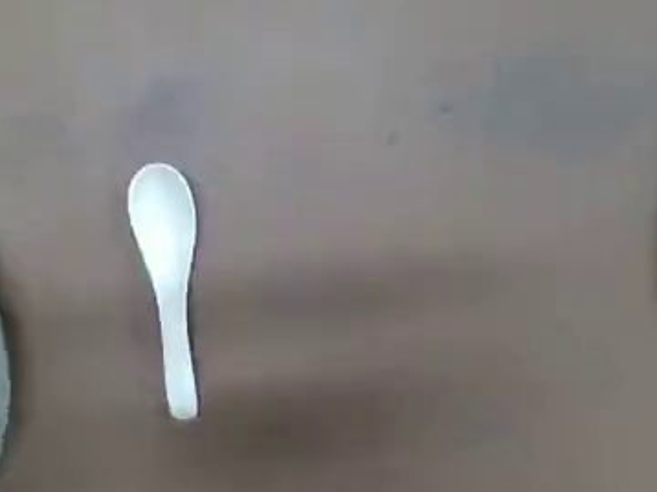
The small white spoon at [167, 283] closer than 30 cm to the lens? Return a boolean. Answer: false
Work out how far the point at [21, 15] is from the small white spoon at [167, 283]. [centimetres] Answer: 16.6 cm
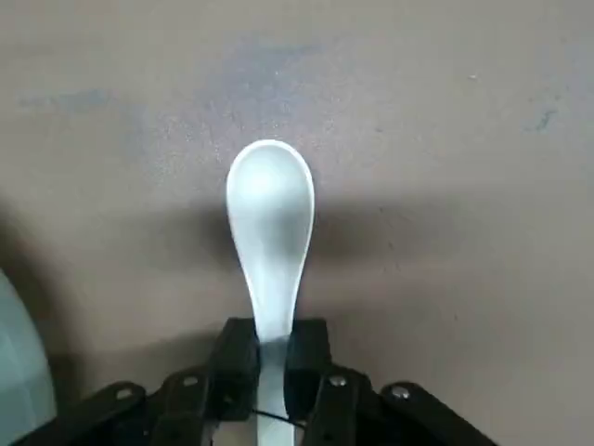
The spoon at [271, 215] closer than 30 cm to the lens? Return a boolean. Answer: true
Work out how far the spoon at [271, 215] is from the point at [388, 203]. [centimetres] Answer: 5.2 cm
